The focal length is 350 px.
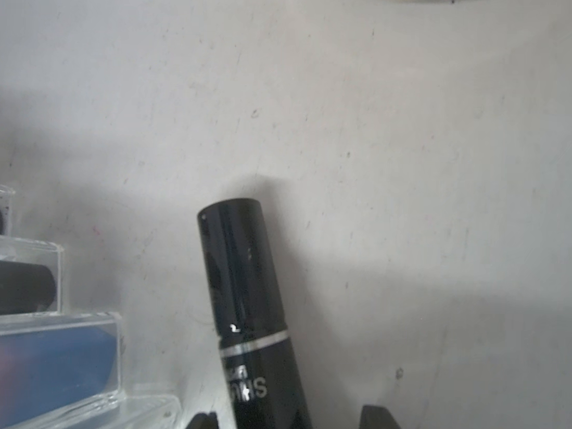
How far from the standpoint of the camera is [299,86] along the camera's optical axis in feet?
0.393

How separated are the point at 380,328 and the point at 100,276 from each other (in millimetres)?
100

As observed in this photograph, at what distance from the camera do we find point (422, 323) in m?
0.098

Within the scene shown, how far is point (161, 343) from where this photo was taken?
0.379ft

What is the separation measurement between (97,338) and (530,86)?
0.149 metres

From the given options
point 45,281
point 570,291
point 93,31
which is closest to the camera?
point 570,291

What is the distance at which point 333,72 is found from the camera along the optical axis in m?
0.117

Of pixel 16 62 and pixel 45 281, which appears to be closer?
pixel 45 281

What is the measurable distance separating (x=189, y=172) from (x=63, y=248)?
0.060m

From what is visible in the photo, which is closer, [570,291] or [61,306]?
[570,291]

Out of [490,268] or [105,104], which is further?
[105,104]

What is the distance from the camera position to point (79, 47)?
15.0 cm

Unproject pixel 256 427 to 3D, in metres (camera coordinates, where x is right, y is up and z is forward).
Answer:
(-0.008, -0.053, 0.091)

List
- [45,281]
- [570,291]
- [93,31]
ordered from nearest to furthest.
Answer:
[570,291]
[45,281]
[93,31]

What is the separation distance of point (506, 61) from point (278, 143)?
0.225ft

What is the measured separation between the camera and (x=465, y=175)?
102 millimetres

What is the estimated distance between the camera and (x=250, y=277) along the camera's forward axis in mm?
99

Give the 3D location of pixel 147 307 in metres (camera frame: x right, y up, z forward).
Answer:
(-0.049, -0.031, 0.119)

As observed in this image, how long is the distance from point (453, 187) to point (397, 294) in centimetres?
3.2

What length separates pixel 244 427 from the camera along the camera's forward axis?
3.64 inches

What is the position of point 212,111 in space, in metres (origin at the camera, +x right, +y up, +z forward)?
(-0.026, 0.035, 0.126)

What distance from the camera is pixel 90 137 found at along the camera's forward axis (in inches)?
5.47

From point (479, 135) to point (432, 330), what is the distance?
0.174ft
